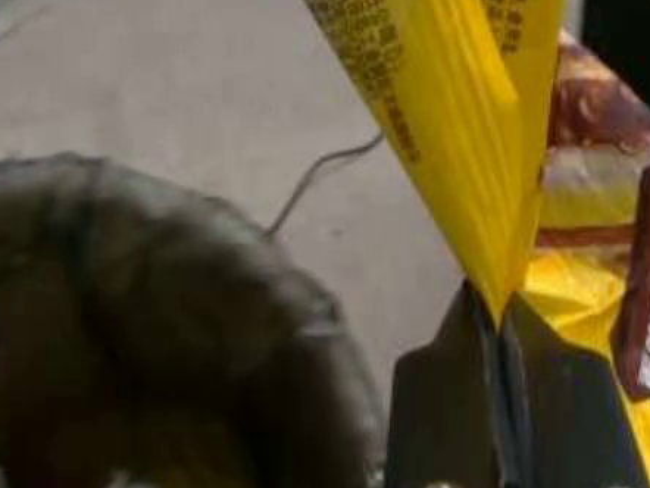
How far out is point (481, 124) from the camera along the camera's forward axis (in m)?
0.117

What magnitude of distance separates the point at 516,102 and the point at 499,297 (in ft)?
0.087

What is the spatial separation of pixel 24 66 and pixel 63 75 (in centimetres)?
10.3

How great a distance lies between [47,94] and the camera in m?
1.495

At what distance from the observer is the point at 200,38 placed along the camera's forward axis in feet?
5.393

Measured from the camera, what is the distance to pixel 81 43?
1675 millimetres

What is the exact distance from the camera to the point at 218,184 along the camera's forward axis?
3.928 feet

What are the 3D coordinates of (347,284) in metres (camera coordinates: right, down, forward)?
(0.034, 0.042, 0.969)

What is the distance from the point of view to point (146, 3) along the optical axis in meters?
1.825

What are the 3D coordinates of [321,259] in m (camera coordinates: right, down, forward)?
(-0.001, 0.019, 1.017)

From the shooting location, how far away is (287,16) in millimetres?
1720

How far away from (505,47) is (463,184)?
0.70 inches

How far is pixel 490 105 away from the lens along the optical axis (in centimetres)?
11.7

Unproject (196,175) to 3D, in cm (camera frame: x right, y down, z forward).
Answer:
(-19.8, -7.7, 121.8)

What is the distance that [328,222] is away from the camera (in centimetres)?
108.5

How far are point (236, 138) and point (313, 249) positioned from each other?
328mm
